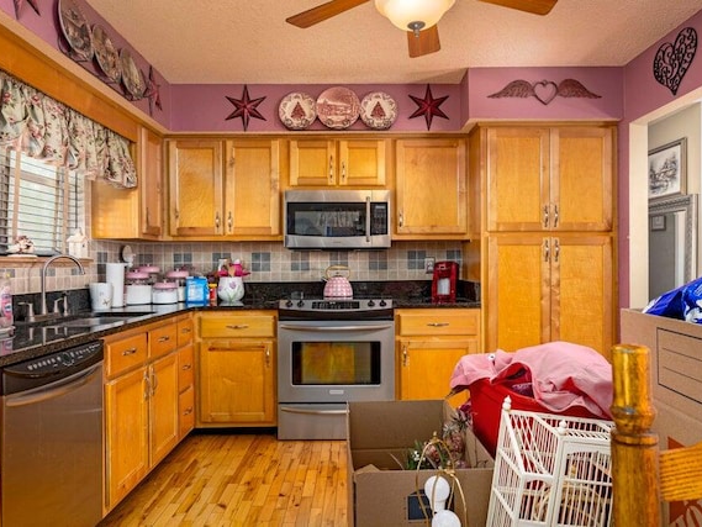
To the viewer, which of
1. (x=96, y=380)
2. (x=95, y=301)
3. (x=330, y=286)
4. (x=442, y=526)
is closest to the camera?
(x=442, y=526)

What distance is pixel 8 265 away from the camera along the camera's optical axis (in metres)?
2.55

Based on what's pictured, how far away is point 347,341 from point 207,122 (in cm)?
185

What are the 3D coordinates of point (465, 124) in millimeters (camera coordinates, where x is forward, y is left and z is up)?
(3525, -786, 955)

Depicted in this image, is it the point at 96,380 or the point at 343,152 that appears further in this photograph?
the point at 343,152

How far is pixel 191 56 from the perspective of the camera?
3233 millimetres

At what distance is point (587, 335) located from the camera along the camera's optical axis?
3431mm

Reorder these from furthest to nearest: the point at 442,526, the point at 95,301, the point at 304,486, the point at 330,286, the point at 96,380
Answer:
the point at 330,286 → the point at 95,301 → the point at 304,486 → the point at 96,380 → the point at 442,526

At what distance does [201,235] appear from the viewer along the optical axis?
3.79 metres

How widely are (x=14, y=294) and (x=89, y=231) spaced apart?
0.86 m

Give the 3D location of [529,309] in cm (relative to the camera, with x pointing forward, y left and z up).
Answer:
(343, -119, -30)

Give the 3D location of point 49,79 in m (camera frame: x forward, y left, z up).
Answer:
(2.38, 1.37, 0.84)

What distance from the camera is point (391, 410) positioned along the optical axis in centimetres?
179

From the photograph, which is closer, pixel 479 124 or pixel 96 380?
pixel 96 380

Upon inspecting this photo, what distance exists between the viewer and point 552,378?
1.36 meters

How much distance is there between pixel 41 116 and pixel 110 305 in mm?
1362

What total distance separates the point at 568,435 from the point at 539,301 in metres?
2.43

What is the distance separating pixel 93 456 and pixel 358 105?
8.87ft

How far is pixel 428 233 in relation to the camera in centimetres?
374

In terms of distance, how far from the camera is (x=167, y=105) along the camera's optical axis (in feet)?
12.0

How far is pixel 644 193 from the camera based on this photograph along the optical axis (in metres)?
3.34

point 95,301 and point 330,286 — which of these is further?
point 330,286

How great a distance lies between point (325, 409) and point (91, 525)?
1577 mm
